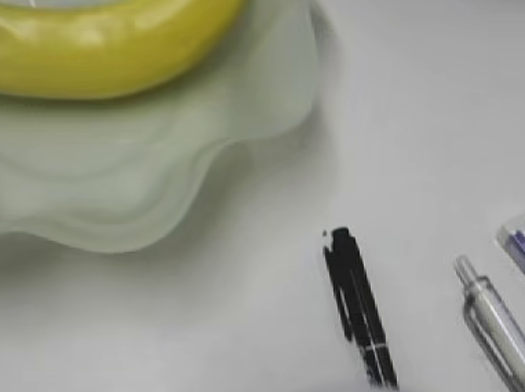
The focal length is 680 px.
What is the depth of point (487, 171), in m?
0.285
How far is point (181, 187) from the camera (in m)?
0.241
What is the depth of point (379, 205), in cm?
27.8
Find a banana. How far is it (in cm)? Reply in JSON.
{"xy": [126, 47], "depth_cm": 26.0}
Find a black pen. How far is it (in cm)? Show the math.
Location: (361, 323)
Edge pixels: (341, 317), (375, 306)
Span in the image = sqrt((375 - 341)^2 + (317 - 306)^2) = 36 px
Physical span: about 1.4 cm
Depth = focal length * physical span / span in the image = 680 * 1.4 / 36 = 26.4 cm
